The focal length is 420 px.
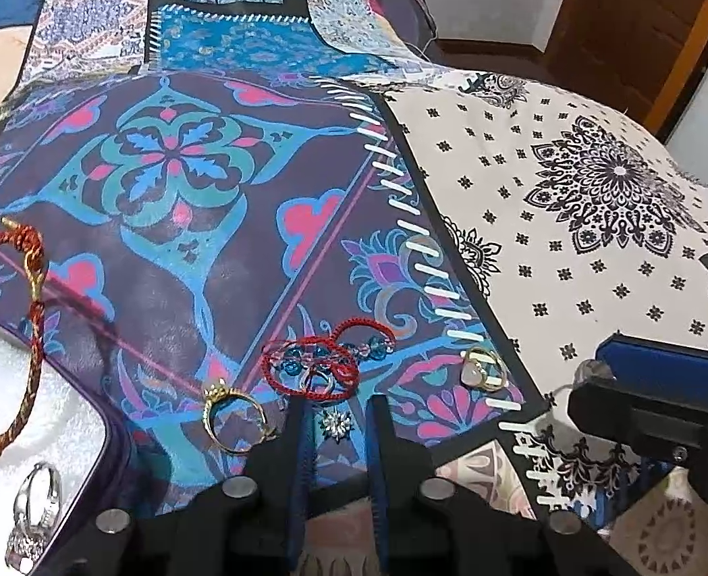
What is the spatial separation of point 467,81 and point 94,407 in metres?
0.308

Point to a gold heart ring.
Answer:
(484, 373)

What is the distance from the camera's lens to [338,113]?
18.7 centimetres

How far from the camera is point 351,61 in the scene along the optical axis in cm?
41.7

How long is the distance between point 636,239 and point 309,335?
15.2 centimetres

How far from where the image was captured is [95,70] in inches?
13.25

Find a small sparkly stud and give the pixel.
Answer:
[335,425]

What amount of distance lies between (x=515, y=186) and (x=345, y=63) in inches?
11.82

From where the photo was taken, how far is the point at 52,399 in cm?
7.9

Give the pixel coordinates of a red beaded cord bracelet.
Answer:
(324, 358)

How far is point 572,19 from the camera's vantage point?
1.464 m

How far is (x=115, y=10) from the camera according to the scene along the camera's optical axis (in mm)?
389

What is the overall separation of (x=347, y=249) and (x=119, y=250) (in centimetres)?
8.7

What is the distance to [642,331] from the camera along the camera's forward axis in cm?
13.8

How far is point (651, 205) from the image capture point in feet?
0.528

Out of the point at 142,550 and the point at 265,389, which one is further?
the point at 265,389

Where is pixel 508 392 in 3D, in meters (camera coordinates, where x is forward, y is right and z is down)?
(0.141, 0.057, 0.038)

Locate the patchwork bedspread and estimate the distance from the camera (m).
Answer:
(177, 247), 0.140 m

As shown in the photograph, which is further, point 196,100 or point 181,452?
point 196,100

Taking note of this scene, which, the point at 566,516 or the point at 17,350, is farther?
the point at 17,350

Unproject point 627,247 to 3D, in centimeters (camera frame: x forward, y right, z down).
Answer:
(16.0, 12.5, -2.0)
